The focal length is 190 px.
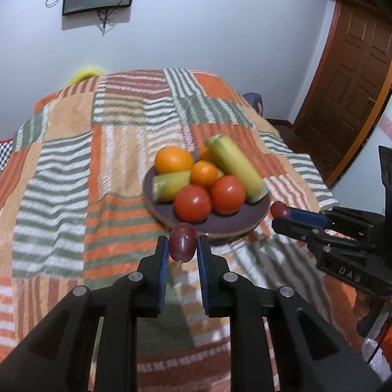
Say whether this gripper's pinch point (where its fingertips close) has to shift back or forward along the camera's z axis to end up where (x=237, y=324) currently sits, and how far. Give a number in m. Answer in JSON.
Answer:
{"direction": "back", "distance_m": 0.078}

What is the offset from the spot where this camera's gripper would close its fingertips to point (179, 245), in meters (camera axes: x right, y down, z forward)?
(-0.002, -0.003, -0.017)

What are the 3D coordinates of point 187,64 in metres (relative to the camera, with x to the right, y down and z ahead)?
(-0.043, -0.930, 1.063)

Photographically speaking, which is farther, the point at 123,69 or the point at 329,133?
the point at 329,133

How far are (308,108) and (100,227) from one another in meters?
2.248

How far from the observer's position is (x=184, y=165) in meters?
0.268

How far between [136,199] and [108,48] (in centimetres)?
111.8

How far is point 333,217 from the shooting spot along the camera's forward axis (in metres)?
0.159

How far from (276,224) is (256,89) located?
171.3 centimetres

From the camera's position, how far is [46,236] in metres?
0.185

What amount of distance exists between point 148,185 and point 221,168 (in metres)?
0.111

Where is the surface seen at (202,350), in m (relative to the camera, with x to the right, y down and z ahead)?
(0.009, 0.157, 0.141)

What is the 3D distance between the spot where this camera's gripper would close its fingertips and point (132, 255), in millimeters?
101

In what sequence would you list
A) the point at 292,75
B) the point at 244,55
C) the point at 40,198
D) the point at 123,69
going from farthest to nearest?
the point at 292,75 > the point at 244,55 > the point at 123,69 > the point at 40,198

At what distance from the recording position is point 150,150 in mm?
340

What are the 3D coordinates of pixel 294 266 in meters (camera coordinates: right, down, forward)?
(0.139, 0.098, 0.218)

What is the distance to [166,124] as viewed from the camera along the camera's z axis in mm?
379

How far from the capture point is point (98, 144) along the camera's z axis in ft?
1.012

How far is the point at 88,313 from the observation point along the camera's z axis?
0.172 ft

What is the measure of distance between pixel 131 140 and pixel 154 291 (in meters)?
0.326

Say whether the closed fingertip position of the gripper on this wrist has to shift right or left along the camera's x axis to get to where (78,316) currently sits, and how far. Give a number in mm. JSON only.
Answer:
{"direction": "left", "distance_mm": 34}

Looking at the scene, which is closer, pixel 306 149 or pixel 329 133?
pixel 329 133

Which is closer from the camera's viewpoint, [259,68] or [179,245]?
[179,245]

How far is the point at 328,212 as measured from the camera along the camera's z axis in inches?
6.52

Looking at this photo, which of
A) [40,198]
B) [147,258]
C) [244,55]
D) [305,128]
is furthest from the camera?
[305,128]

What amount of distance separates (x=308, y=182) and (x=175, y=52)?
117.5 centimetres

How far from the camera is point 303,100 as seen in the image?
65.95 inches
